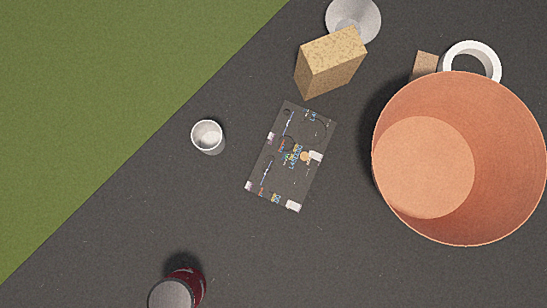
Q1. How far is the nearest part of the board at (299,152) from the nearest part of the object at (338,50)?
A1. 1.4 cm

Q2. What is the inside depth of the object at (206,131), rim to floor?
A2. 6.9 cm

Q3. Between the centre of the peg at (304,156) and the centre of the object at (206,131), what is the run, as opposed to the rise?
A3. 16.2 cm

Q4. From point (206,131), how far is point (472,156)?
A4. 46.9 cm

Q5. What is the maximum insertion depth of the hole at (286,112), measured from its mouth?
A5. 1.1 cm

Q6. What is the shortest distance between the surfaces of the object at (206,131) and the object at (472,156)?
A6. 23.1 cm

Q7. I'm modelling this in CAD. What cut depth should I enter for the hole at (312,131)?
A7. 0.6 cm

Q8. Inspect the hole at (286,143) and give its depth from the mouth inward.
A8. 1.0 cm

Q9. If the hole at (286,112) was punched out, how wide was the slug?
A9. 1.3 cm

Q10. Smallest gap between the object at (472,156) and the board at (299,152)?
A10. 7.2 cm

